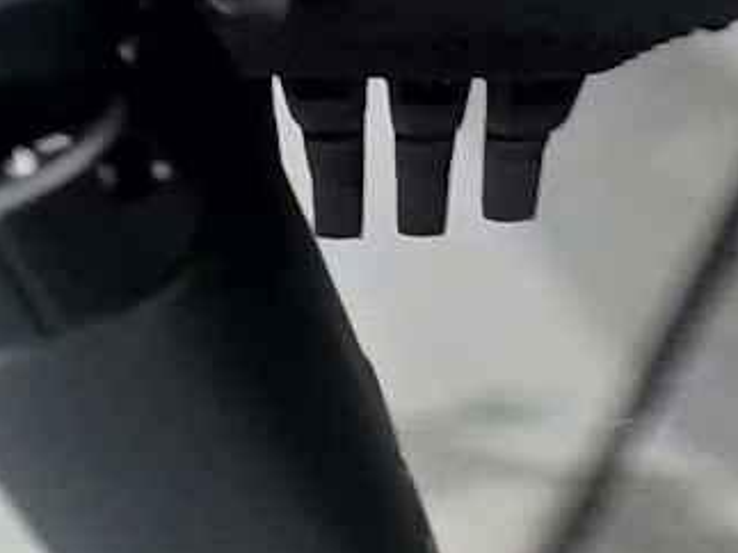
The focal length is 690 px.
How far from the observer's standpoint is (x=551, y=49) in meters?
0.077

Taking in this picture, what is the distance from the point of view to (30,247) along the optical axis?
0.062m

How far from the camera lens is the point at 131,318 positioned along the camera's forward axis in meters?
0.068

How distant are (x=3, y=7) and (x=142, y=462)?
0.160 feet

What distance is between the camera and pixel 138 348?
0.070 meters

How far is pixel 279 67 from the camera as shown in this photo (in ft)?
0.289

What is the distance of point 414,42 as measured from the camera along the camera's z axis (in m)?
0.074

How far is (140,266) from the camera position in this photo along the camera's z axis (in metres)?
0.066

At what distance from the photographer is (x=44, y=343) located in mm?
68

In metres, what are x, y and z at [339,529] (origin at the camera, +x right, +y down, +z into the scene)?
(-0.004, 0.033, 0.092)

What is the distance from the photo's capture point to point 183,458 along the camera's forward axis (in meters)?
0.079

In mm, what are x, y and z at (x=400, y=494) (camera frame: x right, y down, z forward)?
(5, 32, 103)

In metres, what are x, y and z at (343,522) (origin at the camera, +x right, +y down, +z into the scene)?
(-0.003, 0.032, 0.092)
